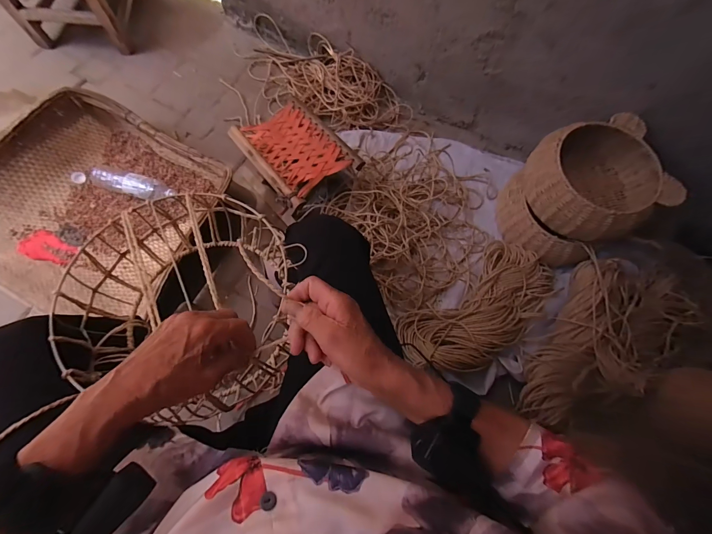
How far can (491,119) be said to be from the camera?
1.09 meters

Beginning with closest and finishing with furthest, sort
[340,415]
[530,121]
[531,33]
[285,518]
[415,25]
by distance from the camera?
[285,518], [340,415], [531,33], [415,25], [530,121]

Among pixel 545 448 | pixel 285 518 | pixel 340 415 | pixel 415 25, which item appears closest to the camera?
pixel 285 518

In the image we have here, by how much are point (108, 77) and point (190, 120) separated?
1.125 ft

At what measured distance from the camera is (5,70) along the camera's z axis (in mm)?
1087

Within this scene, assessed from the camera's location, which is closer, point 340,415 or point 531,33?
point 340,415

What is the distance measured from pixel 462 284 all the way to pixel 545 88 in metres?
0.60

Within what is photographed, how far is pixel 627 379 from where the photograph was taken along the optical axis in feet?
2.38

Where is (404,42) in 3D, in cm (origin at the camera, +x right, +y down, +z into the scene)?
(14.7, -67.6, 97.8)

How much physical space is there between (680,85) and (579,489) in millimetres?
970

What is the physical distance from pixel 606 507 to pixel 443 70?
3.530 feet

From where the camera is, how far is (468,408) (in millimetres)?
304

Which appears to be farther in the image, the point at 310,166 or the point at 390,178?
the point at 390,178

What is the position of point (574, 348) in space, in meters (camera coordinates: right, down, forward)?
(0.528, 0.196, 0.784)

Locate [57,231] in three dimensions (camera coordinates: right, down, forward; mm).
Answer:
(-823, -97, 896)

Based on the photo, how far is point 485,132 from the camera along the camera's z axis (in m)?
1.13

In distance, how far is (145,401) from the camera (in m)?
0.26

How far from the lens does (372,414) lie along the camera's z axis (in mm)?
354

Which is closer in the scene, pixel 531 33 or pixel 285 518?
pixel 285 518

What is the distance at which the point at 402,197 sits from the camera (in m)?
1.00

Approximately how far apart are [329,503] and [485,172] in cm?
110.2

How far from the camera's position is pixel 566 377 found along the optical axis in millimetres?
790

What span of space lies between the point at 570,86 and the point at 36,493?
1.21 metres
